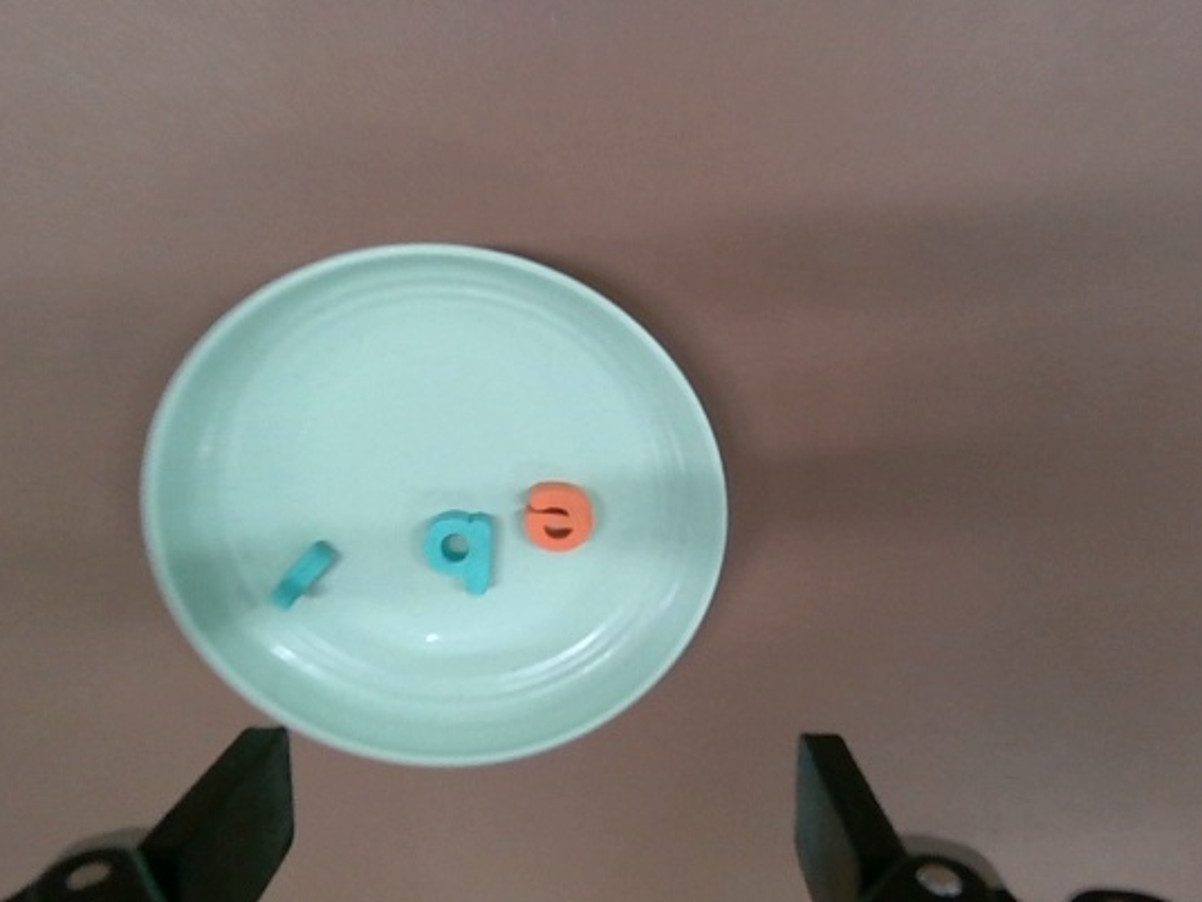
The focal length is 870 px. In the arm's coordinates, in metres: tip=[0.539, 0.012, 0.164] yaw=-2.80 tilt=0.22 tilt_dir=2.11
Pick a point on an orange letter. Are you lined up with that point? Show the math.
Orange letter: at (561, 512)
Going straight down, the gripper lands at: (554, 457)
Offset right in the picture ≈ 0.002 m
Offset up in the picture ≈ -0.021 m
Picture right, in the arm's axes = (cos(yaw), sin(yaw)) = (cos(-2.80), sin(-2.80)) = (-0.942, -0.335)
Picture up, in the arm's axes = (-sin(yaw), cos(yaw)) = (0.335, -0.942)
Move = offset right · picture right + offset up · picture up = 0.002 · (-0.942, -0.335) + (-0.021) · (0.335, -0.942) = (-0.009, 0.019) m
New position = tip + move = (0.539, 0.012) + (-0.009, 0.019) = (0.530, 0.031) m
Distance to move = √((-0.009)² + 0.019²) = 0.021 m
Lined up (within 0.02 m)? 0.021 ≥ 0.02, so no
